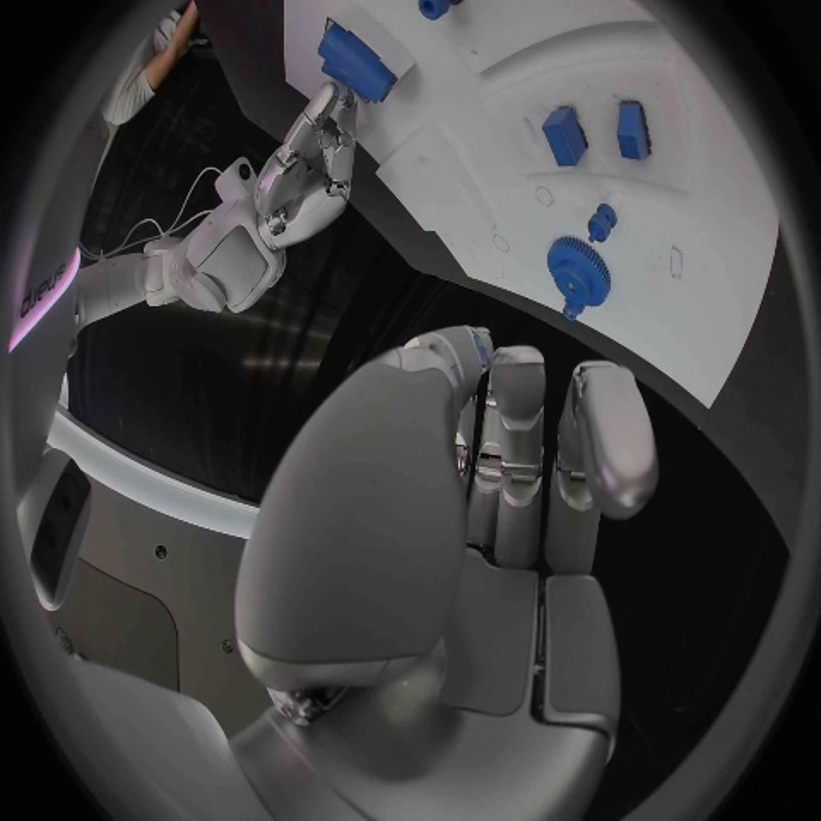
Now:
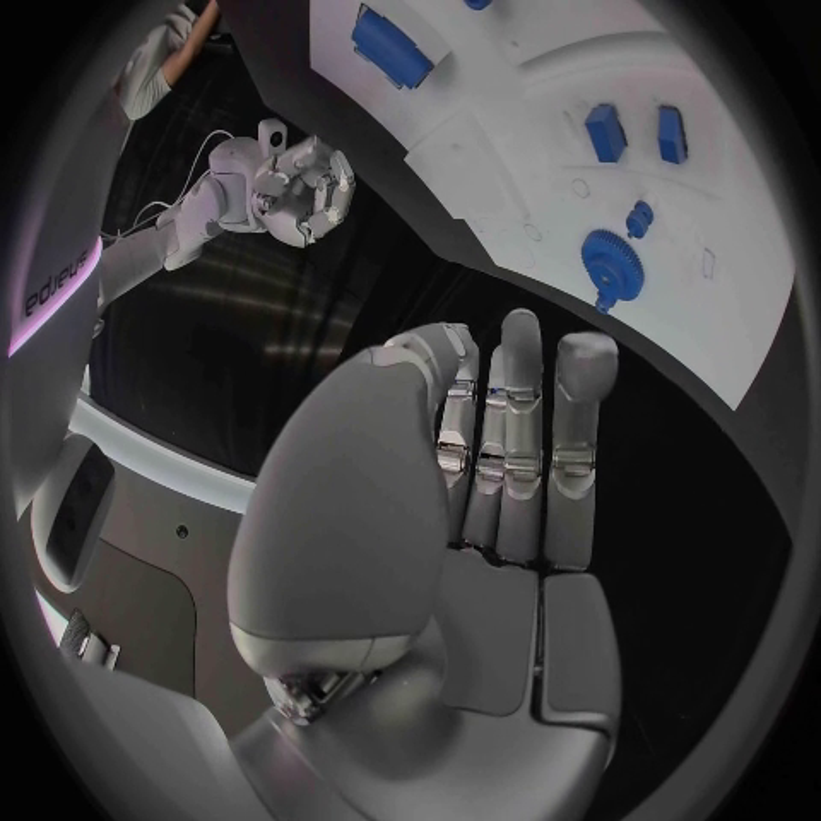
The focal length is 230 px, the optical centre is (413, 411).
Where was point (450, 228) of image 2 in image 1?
[423, 240]
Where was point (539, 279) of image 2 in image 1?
[510, 289]
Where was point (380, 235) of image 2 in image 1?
[358, 248]
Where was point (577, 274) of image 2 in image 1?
[544, 282]
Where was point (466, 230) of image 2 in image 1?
[437, 242]
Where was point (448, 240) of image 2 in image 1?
[422, 252]
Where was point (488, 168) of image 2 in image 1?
[454, 181]
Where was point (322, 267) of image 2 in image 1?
[300, 280]
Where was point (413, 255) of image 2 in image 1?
[390, 268]
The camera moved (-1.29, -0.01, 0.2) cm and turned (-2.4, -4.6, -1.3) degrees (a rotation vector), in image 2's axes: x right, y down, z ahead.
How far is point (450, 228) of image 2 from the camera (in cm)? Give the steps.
Match in image 1: (423, 240)
Lens distortion: too large to triangulate
Depth by eye ≈ 36.6 cm
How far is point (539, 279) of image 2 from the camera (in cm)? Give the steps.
Match in image 1: (510, 289)
Lens distortion: too large to triangulate
Depth by eye ≈ 27.6 cm
